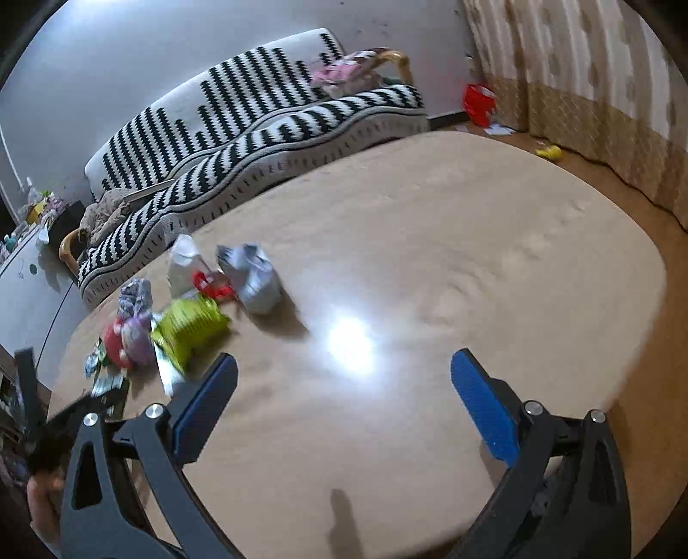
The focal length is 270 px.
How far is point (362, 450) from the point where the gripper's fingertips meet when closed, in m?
0.079

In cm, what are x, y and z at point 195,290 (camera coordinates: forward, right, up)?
(27.8, -17.8, -0.9)

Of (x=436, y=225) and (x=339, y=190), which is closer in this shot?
(x=436, y=225)

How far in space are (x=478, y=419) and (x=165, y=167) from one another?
147.2 cm

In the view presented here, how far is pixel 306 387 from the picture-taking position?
19.5cm

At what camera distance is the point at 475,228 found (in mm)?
257

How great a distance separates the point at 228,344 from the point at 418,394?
0.621 ft

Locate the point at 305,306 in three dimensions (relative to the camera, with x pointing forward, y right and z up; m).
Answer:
(0.253, -0.039, -0.023)

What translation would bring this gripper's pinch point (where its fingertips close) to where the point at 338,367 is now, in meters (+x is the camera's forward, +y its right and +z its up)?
(0.071, -0.006, -0.030)

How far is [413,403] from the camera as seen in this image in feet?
0.539

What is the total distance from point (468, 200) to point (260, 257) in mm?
252

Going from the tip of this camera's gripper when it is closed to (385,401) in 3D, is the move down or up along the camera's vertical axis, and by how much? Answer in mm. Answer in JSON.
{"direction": "down", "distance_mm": 47}

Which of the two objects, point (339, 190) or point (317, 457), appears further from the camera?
point (339, 190)

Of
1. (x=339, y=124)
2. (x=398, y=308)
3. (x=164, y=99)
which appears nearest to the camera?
(x=398, y=308)

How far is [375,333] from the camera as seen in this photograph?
21.2cm

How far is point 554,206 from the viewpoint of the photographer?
0.243 meters

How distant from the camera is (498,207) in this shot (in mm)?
269

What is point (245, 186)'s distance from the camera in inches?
30.97

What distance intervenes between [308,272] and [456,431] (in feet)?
0.694

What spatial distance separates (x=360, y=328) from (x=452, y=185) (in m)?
0.239

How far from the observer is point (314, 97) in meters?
1.085

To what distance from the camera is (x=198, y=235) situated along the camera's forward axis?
45.5cm

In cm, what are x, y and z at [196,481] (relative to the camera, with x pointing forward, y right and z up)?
(15.1, -12.7, -17.1)

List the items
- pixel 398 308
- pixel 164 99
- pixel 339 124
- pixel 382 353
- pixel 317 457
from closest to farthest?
1. pixel 317 457
2. pixel 382 353
3. pixel 398 308
4. pixel 339 124
5. pixel 164 99

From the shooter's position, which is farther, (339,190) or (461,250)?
(339,190)

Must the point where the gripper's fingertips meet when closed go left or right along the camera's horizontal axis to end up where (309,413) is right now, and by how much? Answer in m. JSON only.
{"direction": "left", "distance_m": 0.027}

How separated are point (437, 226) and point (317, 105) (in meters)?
0.911
